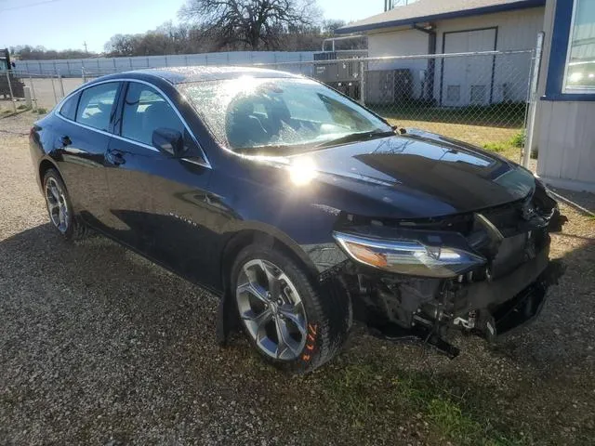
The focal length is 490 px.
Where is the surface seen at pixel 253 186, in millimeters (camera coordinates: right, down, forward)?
(-245, -204, 2732)

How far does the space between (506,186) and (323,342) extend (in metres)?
1.31

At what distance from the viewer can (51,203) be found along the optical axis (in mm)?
5090

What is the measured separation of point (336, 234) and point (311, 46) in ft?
175

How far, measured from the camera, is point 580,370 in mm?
2779

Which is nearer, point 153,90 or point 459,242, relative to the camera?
point 459,242

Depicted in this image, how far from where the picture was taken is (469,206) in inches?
94.3

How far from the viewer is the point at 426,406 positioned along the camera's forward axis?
2533 millimetres

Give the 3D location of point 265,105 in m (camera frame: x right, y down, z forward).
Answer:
(-0.23, -0.83, 3.47)

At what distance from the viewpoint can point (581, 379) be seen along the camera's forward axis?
2705 mm

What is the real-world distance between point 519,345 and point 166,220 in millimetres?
2393

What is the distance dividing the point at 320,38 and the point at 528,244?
173 feet

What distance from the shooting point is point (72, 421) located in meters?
2.55

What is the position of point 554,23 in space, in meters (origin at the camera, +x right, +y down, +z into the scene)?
(3.12, -2.42, 5.98)

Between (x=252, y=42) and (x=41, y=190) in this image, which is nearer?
(x=41, y=190)

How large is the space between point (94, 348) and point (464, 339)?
7.75 ft

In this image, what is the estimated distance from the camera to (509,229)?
8.10ft

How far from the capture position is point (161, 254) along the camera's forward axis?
352 centimetres

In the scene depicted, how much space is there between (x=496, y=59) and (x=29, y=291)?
14684 millimetres

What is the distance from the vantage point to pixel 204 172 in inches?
117

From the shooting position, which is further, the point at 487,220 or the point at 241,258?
the point at 241,258

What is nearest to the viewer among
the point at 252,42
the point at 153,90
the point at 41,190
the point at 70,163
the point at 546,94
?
the point at 153,90

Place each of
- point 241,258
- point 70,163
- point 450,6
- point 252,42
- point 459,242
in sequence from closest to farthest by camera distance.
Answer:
point 459,242 → point 241,258 → point 70,163 → point 450,6 → point 252,42
